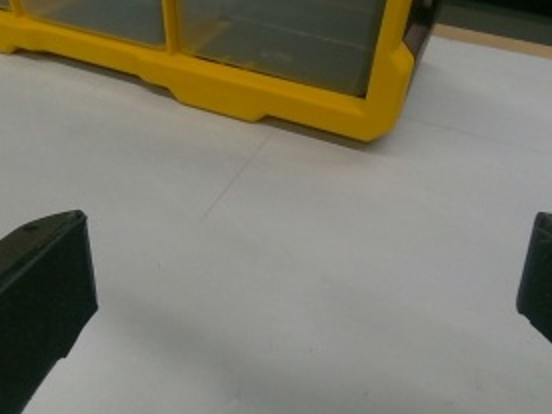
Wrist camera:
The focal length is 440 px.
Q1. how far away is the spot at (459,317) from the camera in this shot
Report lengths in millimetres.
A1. 164 mm

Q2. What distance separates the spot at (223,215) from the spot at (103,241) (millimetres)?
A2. 52 mm

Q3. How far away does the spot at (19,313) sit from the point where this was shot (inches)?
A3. 2.5 in

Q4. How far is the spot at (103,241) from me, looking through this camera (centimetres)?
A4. 18.1 cm

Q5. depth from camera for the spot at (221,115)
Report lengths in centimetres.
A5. 25.8 cm

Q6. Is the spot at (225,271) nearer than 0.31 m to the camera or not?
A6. yep

